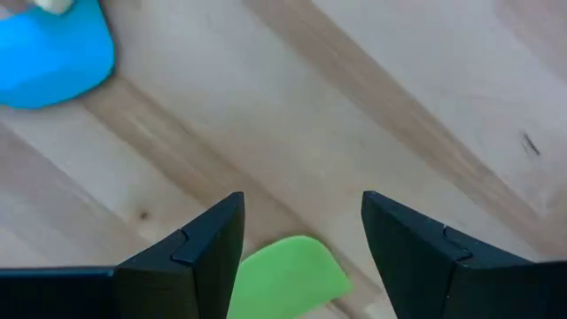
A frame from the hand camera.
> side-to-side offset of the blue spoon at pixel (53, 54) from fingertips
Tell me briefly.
Just about 10.7cm left.
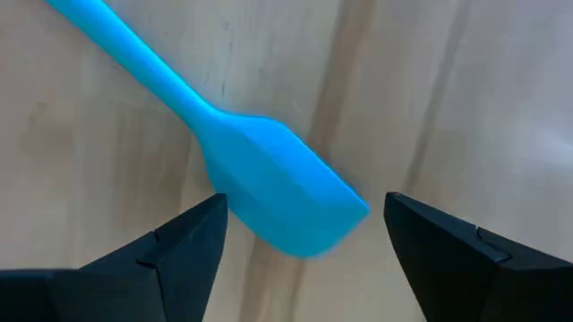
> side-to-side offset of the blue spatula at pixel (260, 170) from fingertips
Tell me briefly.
Just about 2.0cm left.
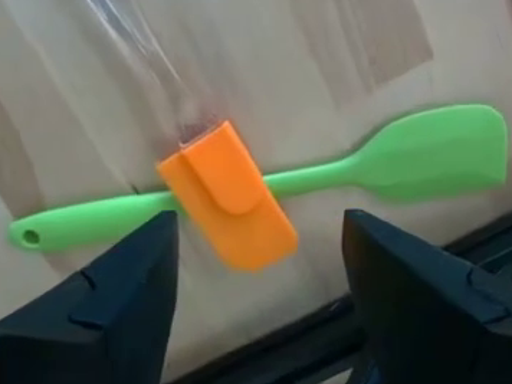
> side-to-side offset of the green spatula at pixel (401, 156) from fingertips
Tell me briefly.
Just about 6.0cm right.
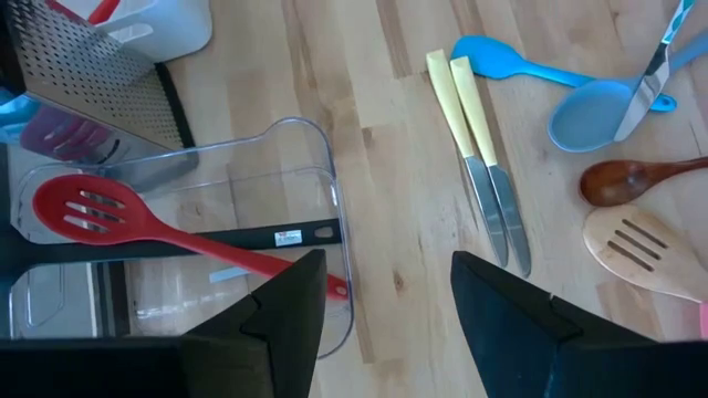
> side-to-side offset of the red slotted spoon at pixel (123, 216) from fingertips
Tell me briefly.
Just about 20.9cm left.
